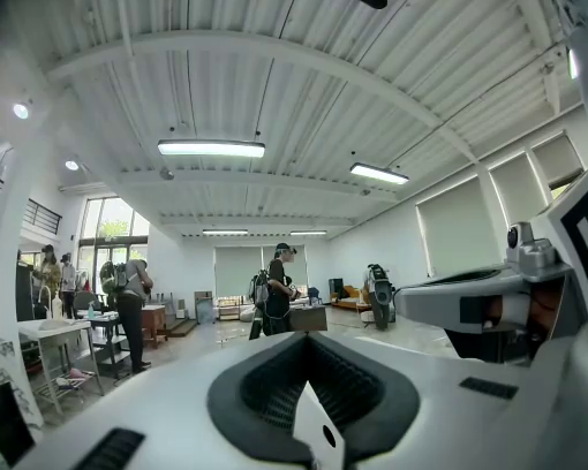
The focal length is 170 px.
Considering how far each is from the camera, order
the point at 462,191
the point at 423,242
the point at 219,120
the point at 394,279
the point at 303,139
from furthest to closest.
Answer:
the point at 394,279 > the point at 423,242 > the point at 462,191 > the point at 303,139 > the point at 219,120

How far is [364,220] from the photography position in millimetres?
5007

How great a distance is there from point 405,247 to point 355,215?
1.876 meters

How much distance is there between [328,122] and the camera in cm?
191.3

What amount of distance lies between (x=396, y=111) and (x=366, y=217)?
3.535 m

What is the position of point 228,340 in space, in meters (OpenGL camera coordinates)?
(-1.387, -2.173, -3.165)

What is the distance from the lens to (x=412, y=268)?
144.29 inches

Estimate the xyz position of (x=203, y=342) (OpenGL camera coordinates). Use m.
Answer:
(-1.891, -2.173, -2.998)

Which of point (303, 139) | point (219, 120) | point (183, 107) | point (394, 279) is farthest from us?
point (394, 279)

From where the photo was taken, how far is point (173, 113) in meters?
1.499

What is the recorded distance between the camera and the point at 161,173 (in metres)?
1.919

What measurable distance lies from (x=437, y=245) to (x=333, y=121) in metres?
3.362

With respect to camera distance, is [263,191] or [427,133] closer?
[427,133]

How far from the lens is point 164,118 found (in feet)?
4.977

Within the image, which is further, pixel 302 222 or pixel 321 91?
pixel 302 222

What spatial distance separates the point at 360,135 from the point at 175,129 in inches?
91.09

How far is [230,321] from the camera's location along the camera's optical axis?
4.821m

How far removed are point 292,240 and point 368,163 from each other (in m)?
3.624

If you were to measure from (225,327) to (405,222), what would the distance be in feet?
17.892

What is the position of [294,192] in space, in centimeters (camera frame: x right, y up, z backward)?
(0.8, 88.4, -361.6)

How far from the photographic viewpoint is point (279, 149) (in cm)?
232.9

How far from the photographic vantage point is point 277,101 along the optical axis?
161.4 cm

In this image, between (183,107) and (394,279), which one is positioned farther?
(394,279)
